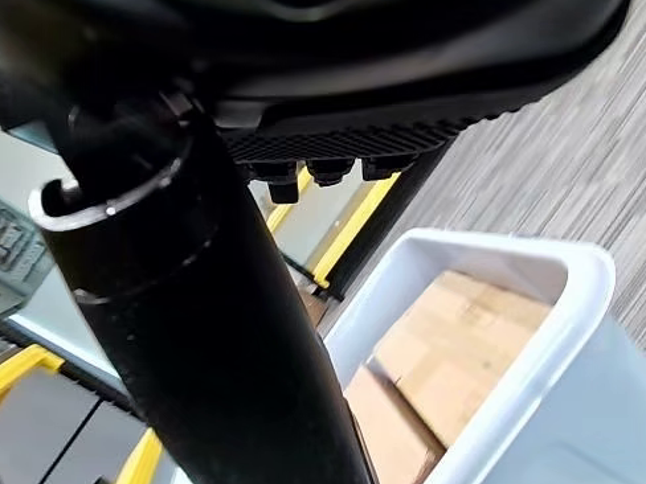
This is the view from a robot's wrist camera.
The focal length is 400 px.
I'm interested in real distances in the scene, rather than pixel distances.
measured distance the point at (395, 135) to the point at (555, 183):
1309 mm
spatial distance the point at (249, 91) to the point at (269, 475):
65 mm
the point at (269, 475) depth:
71 mm
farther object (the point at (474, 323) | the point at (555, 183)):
the point at (555, 183)
